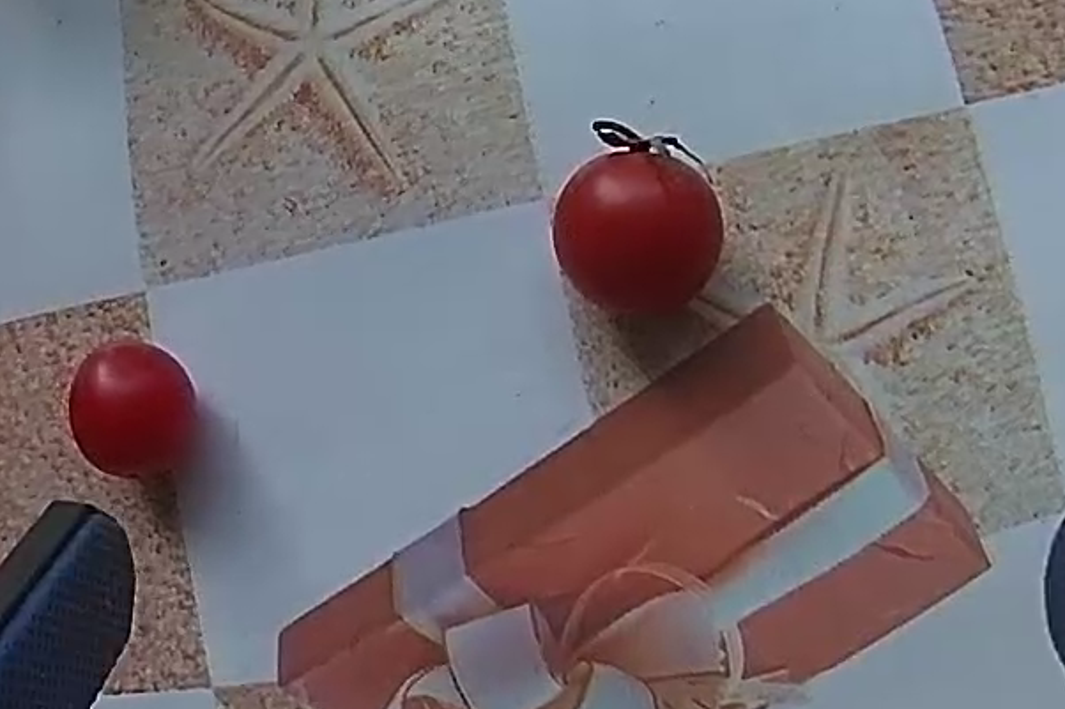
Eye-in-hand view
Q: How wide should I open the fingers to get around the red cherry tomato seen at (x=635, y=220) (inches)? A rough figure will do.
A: About 1 inch.
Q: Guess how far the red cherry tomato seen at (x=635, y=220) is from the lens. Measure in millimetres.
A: I'd say 142 millimetres.
